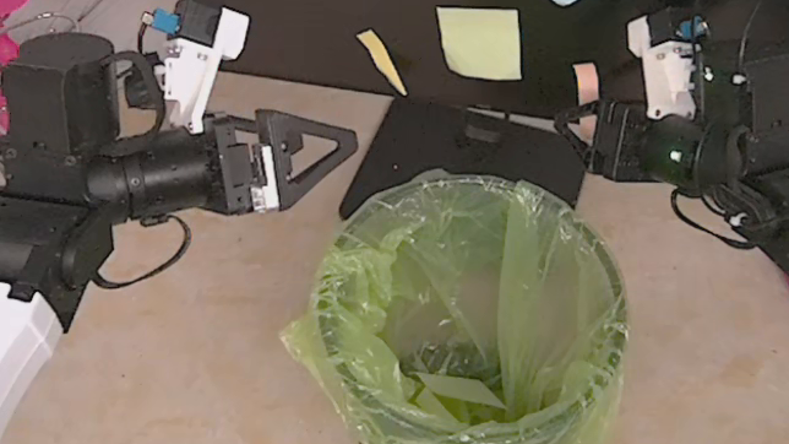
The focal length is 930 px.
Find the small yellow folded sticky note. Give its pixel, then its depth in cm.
(374, 47), 92.0 cm
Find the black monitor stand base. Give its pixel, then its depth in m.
(420, 137), 1.141 m
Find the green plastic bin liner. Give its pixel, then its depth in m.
(471, 331), 0.875 m
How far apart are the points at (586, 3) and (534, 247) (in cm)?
21.2
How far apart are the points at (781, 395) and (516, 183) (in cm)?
40.5
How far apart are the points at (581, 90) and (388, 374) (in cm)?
33.4
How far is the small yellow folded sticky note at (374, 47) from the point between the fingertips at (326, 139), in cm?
25.0
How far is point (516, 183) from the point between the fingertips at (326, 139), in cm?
17.8
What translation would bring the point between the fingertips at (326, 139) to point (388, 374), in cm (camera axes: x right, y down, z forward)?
4.6, 18.1, 2.3
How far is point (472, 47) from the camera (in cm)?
88.5
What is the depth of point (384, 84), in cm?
93.6
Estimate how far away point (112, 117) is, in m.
0.58
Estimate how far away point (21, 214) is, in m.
0.52
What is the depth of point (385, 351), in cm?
71.4
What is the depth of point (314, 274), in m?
0.72
